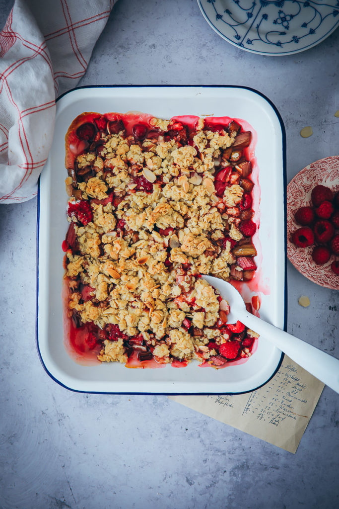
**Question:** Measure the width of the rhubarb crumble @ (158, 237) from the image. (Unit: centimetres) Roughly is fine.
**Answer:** 19 centimetres.

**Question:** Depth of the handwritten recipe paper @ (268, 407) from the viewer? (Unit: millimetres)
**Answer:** 501 millimetres.

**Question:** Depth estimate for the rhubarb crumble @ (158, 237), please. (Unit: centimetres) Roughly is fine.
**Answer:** 44 centimetres.

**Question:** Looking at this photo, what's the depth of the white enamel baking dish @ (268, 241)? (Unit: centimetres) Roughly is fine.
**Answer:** 43 centimetres.

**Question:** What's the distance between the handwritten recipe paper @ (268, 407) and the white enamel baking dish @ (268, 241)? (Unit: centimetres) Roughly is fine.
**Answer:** 20 centimetres.

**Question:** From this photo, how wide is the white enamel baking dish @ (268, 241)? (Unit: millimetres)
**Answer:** 241 millimetres.

